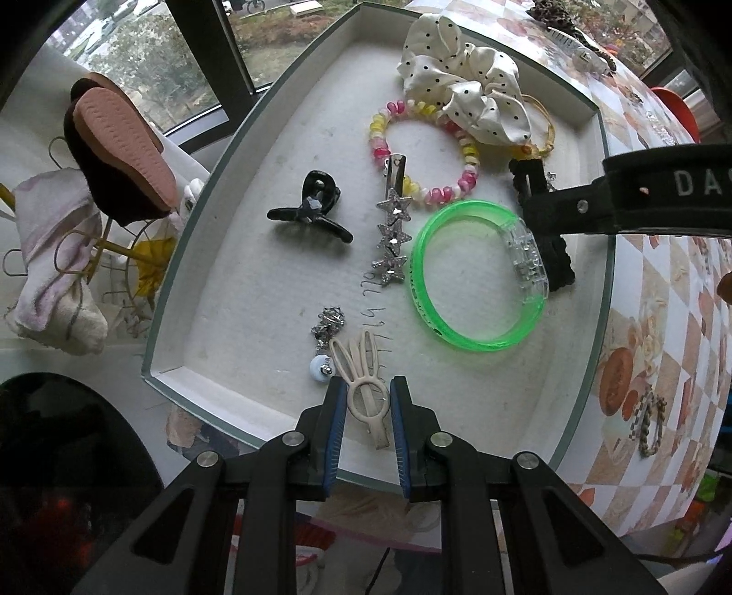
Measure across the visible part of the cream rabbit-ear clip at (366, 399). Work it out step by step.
Real size: about 5.4 cm
Opposite edges: (350, 338), (380, 448)
Size in the image = sqrt((380 - 350)^2 + (448 - 338)^2) = 114 px
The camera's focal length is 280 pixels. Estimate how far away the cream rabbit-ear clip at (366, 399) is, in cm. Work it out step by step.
Distance = focal length * real size / size in the image = 280 * 5.4 / 114 = 13.3 cm
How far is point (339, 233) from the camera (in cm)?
12.6
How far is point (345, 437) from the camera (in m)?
0.135
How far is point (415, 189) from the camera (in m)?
0.134
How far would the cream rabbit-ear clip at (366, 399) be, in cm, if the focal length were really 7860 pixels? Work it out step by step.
Distance = focal length * real size / size in the image = 7860 * 5.4 / 114 = 372.3 cm
